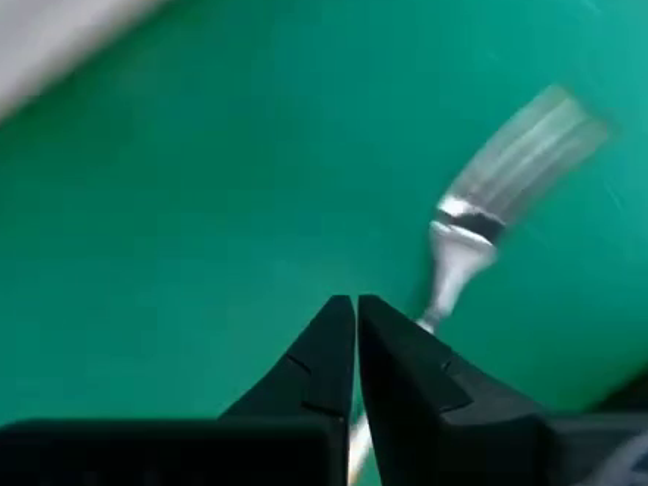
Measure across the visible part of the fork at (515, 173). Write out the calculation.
Real span ~ 6.8 cm
Edge pixels: (433, 266), (578, 105)
Span in pixels = sqrt((578 - 433)**2 + (266 - 105)**2) = 217 px
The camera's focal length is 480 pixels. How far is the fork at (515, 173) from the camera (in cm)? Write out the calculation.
Distance from the camera = focal length * real span / span in pixels = 480 * 6.8 / 217 = 15.0 cm
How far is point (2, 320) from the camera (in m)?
0.145
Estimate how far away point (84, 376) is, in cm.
15.3
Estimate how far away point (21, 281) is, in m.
0.142
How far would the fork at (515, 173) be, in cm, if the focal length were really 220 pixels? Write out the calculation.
Distance from the camera = focal length * real span / span in pixels = 220 * 6.8 / 217 = 6.9 cm
